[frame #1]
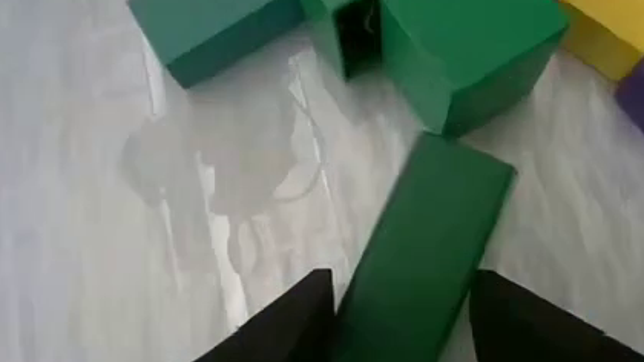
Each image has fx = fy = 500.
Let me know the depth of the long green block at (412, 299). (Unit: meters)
0.101 m
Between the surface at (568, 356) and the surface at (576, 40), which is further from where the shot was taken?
the surface at (576, 40)
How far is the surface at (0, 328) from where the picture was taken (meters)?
0.131 m
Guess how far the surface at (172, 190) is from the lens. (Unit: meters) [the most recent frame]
0.136 m
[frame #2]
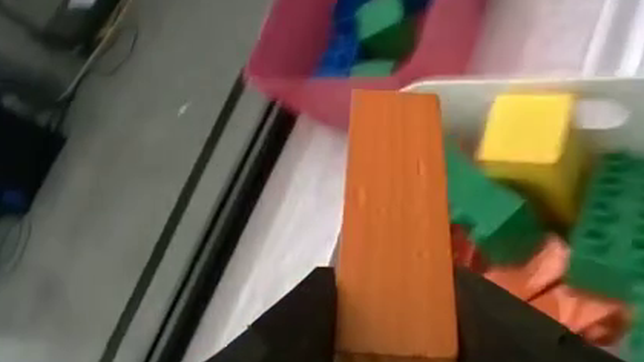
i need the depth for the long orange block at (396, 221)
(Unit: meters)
0.105 m
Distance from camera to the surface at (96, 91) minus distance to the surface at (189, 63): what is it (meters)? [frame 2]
0.405 m
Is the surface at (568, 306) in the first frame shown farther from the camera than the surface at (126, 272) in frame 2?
no
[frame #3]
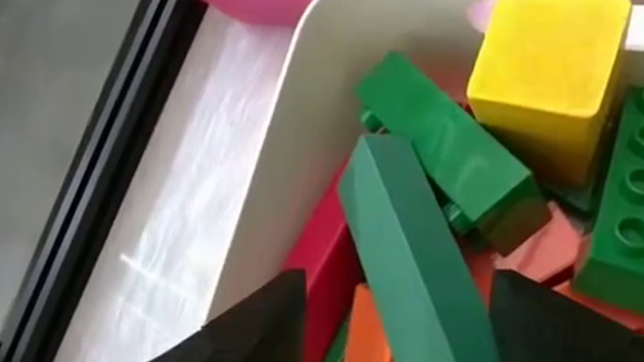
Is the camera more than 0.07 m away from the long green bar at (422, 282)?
yes
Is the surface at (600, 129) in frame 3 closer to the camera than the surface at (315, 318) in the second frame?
no
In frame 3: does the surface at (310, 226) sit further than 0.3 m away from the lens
no
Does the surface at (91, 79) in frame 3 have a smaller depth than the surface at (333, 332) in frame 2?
no
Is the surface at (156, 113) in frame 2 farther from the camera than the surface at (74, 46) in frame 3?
yes
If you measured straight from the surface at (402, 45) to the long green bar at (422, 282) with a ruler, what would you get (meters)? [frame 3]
0.083 m
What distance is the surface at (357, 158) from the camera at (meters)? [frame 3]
0.140 m
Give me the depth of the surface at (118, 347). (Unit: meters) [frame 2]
1.703 m
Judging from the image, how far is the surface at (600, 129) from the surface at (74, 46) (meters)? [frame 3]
1.995 m
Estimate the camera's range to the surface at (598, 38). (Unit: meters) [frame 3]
0.110 m
